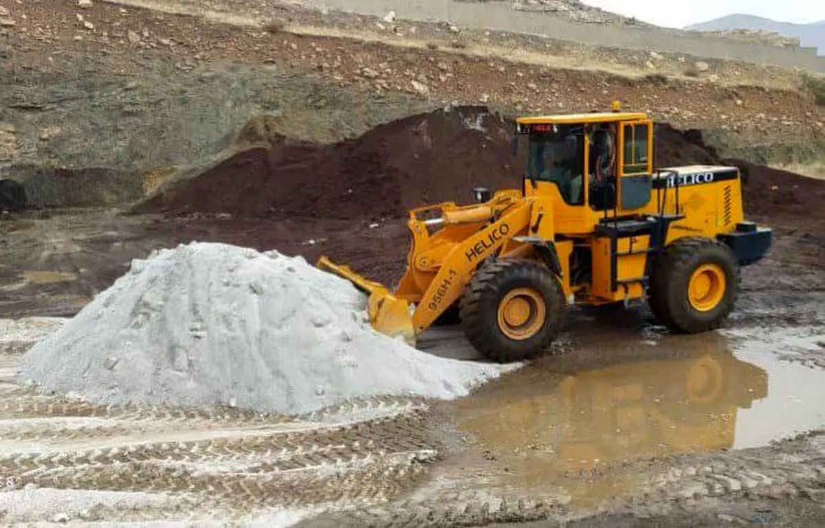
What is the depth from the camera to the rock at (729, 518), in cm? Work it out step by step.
Edges: (718, 515), (740, 521)
Real span parallel to the image plane ~ 14.2 cm
Apparent span = sqrt((740 - 718)**2 + (521 - 515)**2) = 23 px
Focal length ~ 810 px
Distance = focal length * real span / apparent span = 810 * 14.2 / 23 = 500.1 cm
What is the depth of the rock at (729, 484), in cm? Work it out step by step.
Edges: (714, 477), (740, 481)
Real span parallel to the image plane ~ 17.8 cm
Apparent span = sqrt((740 - 714)**2 + (481 - 477)**2) = 26 px
Distance = focal length * real span / apparent span = 810 * 17.8 / 26 = 554.5 cm
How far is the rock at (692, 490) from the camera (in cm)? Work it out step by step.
Edges: (675, 493), (711, 489)
Real span parallel to the image plane ~ 24.3 cm
Apparent span = sqrt((711 - 675)**2 + (493 - 489)**2) = 36 px
Distance = focal length * real span / apparent span = 810 * 24.3 / 36 = 546.8 cm
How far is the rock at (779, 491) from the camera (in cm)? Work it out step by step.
Edges: (758, 494), (800, 489)
Real span parallel to the image plane ~ 28.1 cm
Apparent span = sqrt((800 - 758)**2 + (494 - 489)**2) = 42 px
Distance = focal length * real span / apparent span = 810 * 28.1 / 42 = 541.9 cm
